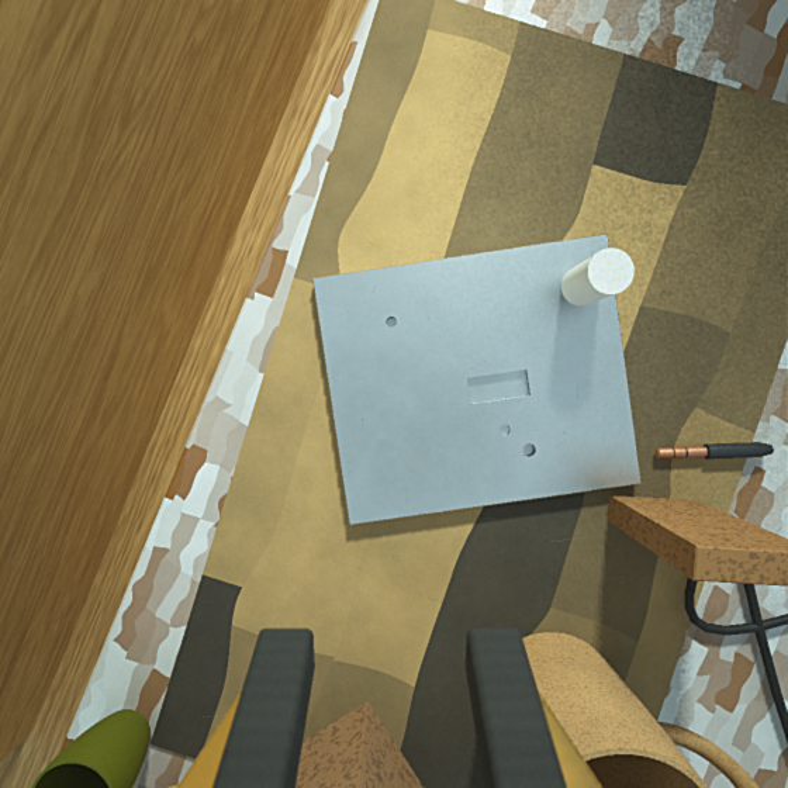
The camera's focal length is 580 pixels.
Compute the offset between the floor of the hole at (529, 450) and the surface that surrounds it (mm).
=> 8 mm
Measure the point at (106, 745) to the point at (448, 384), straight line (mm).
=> 282 mm
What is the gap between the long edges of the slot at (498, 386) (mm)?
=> 16 mm
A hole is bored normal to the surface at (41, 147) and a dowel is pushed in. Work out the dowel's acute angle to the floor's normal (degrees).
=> 90°
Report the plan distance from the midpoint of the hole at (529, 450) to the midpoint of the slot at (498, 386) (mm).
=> 43 mm
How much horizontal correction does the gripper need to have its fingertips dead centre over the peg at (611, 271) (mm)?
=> 140 mm
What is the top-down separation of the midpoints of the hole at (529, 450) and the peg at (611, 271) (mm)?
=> 103 mm
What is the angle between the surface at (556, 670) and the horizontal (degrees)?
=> 87°
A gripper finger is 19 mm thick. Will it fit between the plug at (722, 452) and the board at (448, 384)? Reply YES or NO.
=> NO
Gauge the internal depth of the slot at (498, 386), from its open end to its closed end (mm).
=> 5 mm
